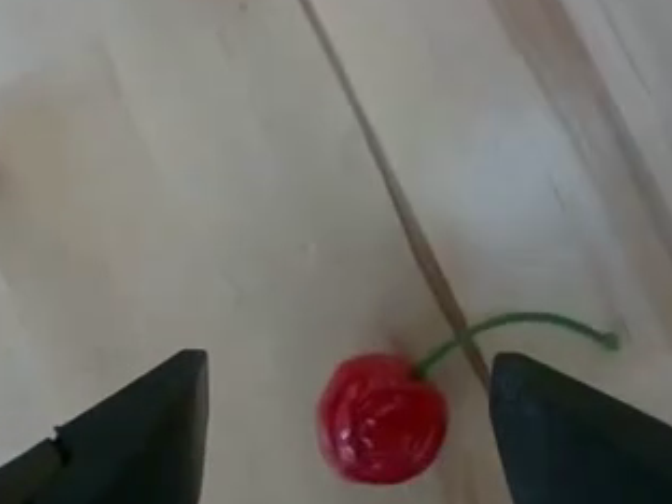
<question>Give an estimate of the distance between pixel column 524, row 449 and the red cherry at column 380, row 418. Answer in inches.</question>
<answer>2.1 inches.</answer>
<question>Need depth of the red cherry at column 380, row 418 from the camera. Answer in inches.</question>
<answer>5.7 inches.</answer>
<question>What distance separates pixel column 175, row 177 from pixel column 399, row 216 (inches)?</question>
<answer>2.3 inches.</answer>
